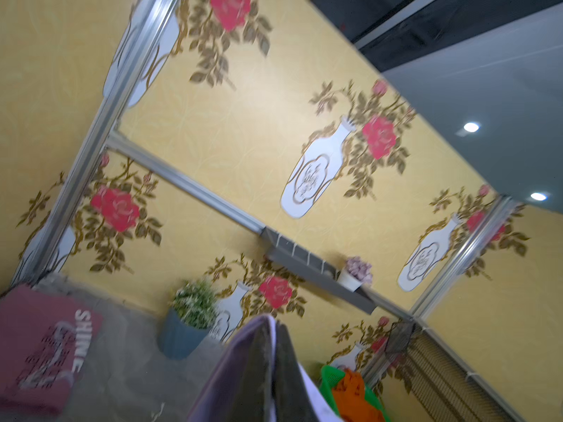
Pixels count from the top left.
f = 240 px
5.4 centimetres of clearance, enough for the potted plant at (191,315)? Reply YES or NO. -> NO
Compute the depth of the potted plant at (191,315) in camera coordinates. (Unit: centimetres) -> 64.0 centimetres
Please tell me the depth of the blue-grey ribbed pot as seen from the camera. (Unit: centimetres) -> 62.1 centimetres
